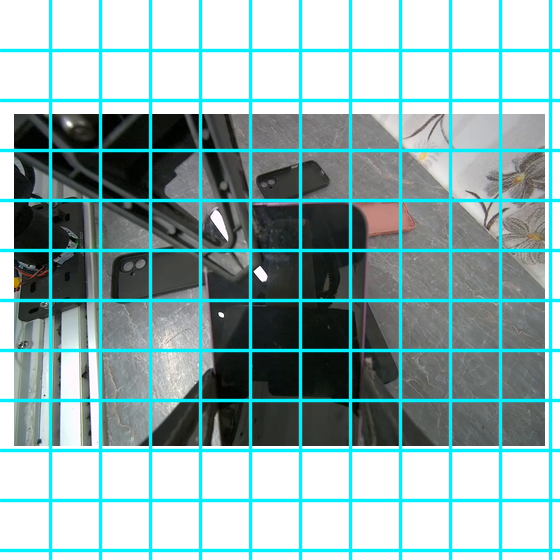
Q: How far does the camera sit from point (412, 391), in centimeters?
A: 25.8
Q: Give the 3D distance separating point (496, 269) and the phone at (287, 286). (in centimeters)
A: 48.2
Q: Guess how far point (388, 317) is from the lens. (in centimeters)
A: 29.9
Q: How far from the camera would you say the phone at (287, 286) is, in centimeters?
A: 8.2
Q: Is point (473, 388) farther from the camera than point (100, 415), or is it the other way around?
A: point (473, 388)
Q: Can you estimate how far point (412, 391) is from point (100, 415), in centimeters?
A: 39.4
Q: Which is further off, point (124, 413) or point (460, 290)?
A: point (460, 290)
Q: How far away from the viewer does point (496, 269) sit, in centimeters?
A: 35.5
